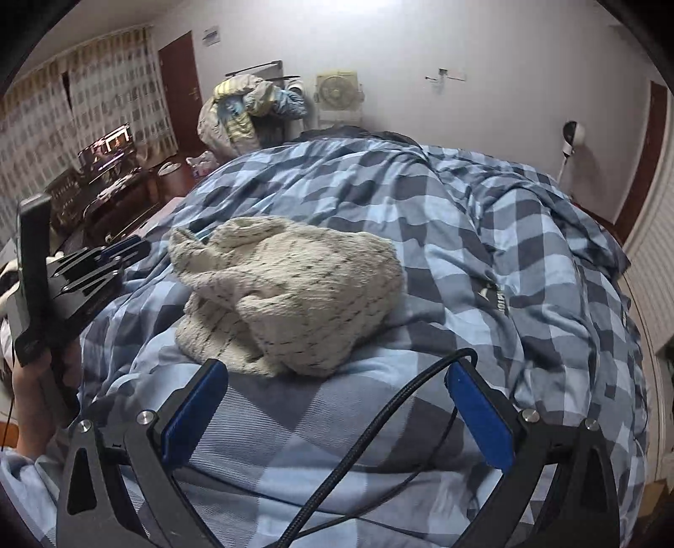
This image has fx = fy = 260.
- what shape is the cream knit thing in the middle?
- it's an irregular, crumpled heap with no neat outline.
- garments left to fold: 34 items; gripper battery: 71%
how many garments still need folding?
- there are 34 items left to fold.
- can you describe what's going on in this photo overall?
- it's a wide-angle view of a bedroom, with a bed covered in blue and grey checked bedding and a crumpled cream knit item lying on it. gripper jaws with blue pads poke in from the bottom, and another gripper-like device is held at the left. further back there's a pile of clothes, a fan, a lit screen and patterned curtains.
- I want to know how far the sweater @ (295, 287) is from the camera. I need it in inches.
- The range from the camera to the sweater @ (295, 287) is 6.4 inches.
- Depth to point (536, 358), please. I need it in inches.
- The estimated depth of point (536, 358) from the camera is 9.7 inches.
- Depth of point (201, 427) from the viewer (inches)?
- Seen from the camera, point (201, 427) lies at a depth of 3.0 inches.
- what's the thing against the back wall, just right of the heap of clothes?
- a pale box-shaped fan
